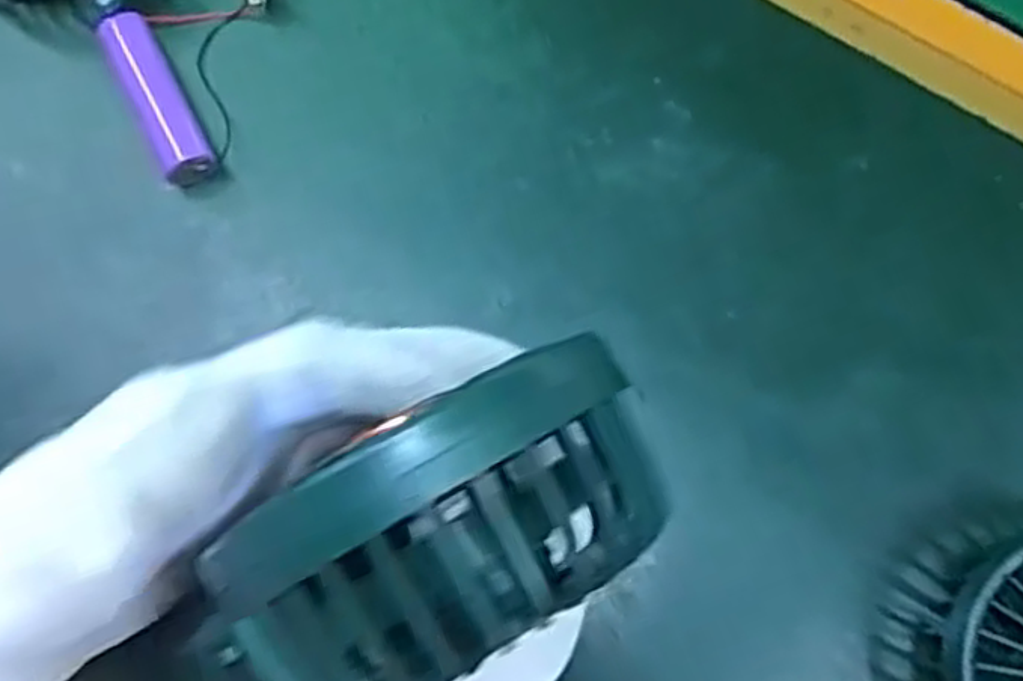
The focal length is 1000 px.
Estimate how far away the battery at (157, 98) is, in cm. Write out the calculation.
Edges: (113, 12), (198, 181)
Real span ≈ 6.8 cm
Apparent span = √((198 − 113)² + (181 − 12)²) = 189 px
Distance from the camera = focal length × real span ÷ apparent span = 1000 × 6.8 ÷ 189 = 36.0 cm
